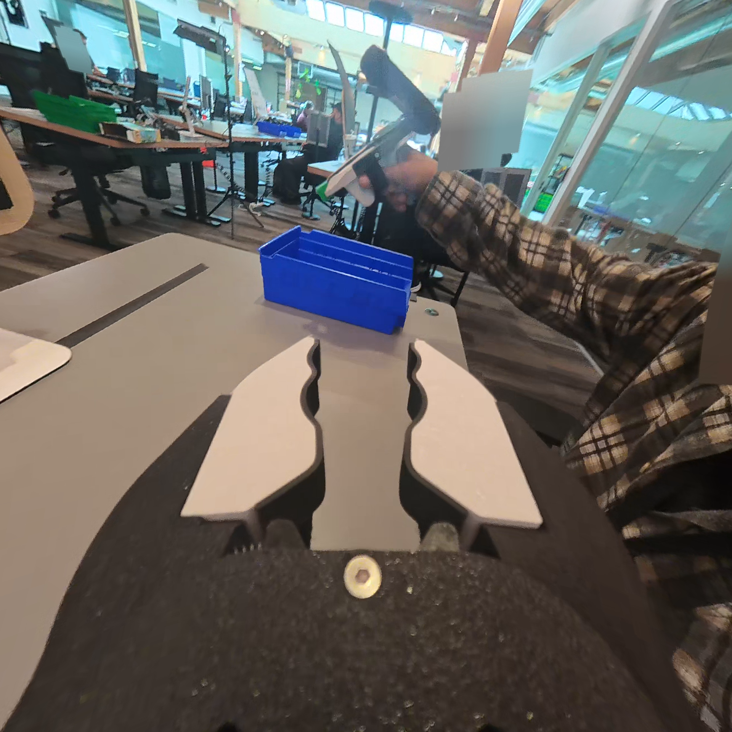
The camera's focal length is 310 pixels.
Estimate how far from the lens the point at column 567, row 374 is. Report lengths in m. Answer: 2.196 metres
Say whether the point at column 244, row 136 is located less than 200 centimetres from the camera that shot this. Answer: no
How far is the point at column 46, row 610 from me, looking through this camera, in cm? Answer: 21.4 centimetres
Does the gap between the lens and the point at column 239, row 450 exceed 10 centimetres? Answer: no
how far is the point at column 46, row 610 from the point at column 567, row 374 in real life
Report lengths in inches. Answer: 101.9 inches
